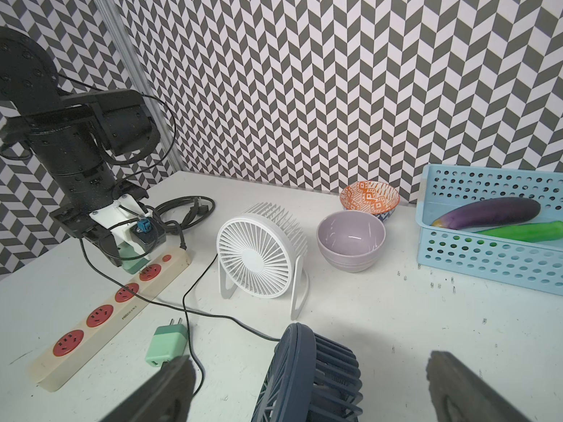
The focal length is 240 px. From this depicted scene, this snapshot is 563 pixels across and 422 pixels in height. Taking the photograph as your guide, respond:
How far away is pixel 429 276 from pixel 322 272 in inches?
6.69

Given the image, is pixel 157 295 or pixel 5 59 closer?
pixel 5 59

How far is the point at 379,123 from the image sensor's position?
48.9 centimetres

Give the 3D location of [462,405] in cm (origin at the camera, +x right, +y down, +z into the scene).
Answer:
(4.9, 4.9, 6.1)

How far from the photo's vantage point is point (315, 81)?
509 mm

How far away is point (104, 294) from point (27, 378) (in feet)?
0.438

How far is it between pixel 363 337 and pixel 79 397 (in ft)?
1.250

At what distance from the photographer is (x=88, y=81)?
0.664 meters

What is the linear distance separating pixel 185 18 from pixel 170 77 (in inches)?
6.13

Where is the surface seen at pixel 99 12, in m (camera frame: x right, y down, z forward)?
(-0.455, -0.463, 0.657)

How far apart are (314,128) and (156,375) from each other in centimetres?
54.5

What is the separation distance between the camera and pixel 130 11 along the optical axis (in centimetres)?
64.2

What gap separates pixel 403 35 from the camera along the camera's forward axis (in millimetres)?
403

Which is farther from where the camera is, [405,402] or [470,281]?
[470,281]

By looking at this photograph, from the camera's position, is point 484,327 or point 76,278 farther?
point 76,278

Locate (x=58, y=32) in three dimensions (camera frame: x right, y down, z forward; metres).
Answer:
(-0.511, -0.380, 0.605)

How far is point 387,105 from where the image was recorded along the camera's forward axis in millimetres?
465

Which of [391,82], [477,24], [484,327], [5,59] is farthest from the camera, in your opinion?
[391,82]

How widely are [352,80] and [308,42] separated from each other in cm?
10.9

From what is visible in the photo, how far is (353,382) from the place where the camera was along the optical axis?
18.5 cm

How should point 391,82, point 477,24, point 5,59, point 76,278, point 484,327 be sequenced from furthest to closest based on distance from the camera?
point 76,278 > point 391,82 > point 477,24 > point 484,327 > point 5,59

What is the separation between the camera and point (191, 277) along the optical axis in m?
0.452

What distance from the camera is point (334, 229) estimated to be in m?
0.445
